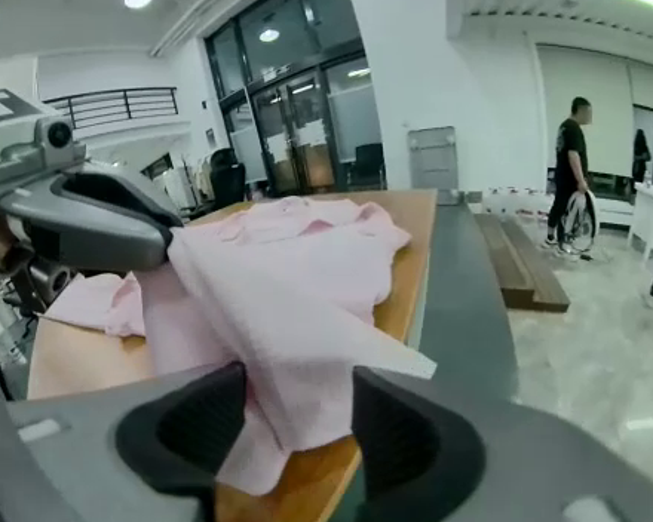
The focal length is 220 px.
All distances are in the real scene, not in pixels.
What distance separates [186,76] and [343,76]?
3.956 metres

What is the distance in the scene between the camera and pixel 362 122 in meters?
3.493

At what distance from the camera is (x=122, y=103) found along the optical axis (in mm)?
3068

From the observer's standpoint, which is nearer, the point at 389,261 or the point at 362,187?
the point at 389,261

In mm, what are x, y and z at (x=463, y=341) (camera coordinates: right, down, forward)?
(703, 407, 1030)

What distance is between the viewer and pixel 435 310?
4.183 ft

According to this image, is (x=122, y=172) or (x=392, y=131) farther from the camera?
(x=392, y=131)

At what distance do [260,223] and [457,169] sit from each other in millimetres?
3393

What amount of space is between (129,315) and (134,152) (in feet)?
21.380

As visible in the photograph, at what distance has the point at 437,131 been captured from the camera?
278.3cm

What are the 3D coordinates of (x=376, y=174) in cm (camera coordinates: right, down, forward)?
(83.9, -142.5, 354.3)

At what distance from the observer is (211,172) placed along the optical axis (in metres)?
1.559

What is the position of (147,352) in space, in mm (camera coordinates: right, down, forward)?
(-212, 113, 209)

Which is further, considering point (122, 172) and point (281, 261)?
point (281, 261)

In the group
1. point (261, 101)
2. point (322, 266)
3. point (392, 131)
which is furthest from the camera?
point (261, 101)

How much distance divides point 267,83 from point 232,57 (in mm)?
1383

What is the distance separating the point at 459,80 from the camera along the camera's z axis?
2.363m

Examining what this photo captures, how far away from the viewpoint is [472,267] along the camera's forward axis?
63.26 inches

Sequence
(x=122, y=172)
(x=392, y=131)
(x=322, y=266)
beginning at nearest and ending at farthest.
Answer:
(x=122, y=172) → (x=322, y=266) → (x=392, y=131)

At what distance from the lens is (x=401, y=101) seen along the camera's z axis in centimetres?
284.4

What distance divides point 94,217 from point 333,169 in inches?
172.98

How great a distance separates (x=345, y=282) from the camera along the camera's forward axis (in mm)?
258

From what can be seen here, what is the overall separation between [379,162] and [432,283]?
2.644 m
